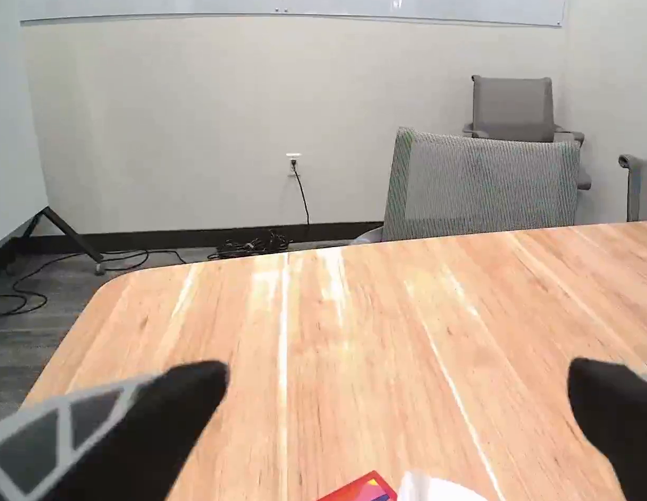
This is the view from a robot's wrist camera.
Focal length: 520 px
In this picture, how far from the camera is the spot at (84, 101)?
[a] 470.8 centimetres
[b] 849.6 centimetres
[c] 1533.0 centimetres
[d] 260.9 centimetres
[d] 260.9 centimetres

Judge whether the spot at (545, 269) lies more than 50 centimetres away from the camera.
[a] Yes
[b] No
[a] Yes

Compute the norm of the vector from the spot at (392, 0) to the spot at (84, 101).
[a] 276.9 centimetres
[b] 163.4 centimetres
[b] 163.4 centimetres

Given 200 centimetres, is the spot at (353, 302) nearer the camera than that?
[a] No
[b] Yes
[b] Yes

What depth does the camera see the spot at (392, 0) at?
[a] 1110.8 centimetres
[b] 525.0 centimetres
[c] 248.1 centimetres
[c] 248.1 centimetres

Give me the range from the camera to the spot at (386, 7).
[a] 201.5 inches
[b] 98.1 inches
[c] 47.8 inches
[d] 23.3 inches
[b] 98.1 inches

